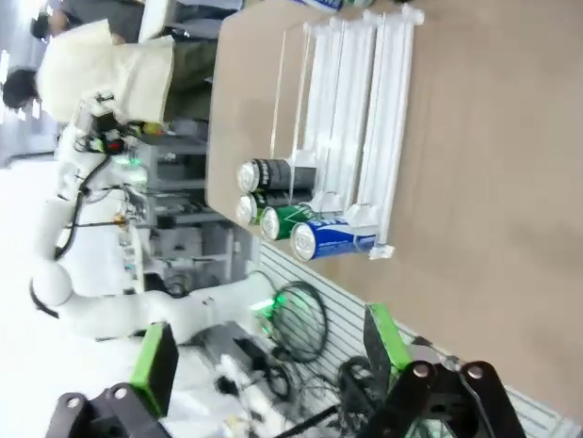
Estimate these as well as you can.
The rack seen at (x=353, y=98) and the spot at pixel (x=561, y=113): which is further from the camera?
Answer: The rack seen at (x=353, y=98), it's more distant.
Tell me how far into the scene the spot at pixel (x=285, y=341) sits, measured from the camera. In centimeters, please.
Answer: The spot at pixel (x=285, y=341) sits about 101.5 centimeters away.
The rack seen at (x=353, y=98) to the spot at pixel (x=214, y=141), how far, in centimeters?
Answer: They're about 57.0 centimeters apart.
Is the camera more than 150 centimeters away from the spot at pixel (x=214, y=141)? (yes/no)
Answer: No
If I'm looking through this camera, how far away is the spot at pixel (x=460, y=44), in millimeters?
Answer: Roughly 378 millimeters from the viewpoint.
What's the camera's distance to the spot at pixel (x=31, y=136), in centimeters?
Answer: 411.4 centimeters.
